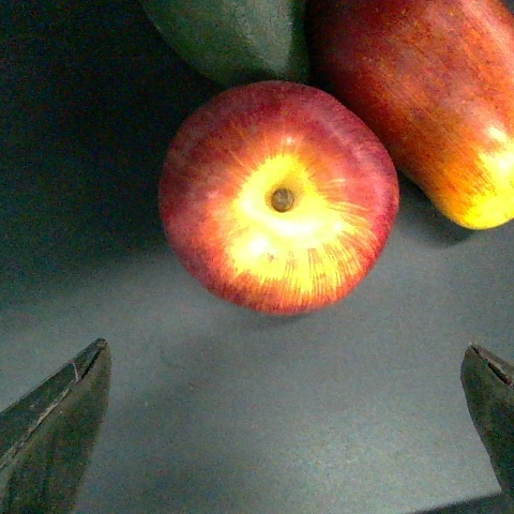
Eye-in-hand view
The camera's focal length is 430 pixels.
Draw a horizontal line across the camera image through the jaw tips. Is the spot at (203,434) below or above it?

In the camera image, the spot at (203,434) is below the jaw tips.

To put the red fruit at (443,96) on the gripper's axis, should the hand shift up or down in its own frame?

In gripper coordinates, pointing straight at the red fruit at (443,96) requires the gripper to move up.

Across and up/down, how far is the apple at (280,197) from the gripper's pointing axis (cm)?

To line the gripper up with the apple at (280,197) in its own frame, it should move 0.1 cm right and 2.1 cm up.

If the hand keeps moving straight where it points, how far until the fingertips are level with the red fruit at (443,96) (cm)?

To be level with the red fruit at (443,96), the gripper must still advance 7.6 cm.

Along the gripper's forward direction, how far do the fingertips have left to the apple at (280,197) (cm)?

For the fingertips to be even with the apple at (280,197), the arm must advance 4.8 cm.

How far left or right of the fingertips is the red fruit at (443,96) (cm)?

The lateral offset of the red fruit at (443,96) from the gripper fingertips is 5.7 cm right.

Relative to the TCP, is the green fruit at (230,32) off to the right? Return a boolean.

False

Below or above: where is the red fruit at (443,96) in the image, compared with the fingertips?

The red fruit at (443,96) appears above the fingertips in the image.

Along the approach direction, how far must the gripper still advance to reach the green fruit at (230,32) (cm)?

Moving straight along its axis, the tool tip reaches the level of the green fruit at (230,32) after 10.0 cm.

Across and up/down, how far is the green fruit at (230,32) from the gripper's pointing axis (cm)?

To line the gripper up with the green fruit at (230,32) in its own frame, it should move 1.6 cm left and 6.5 cm up.

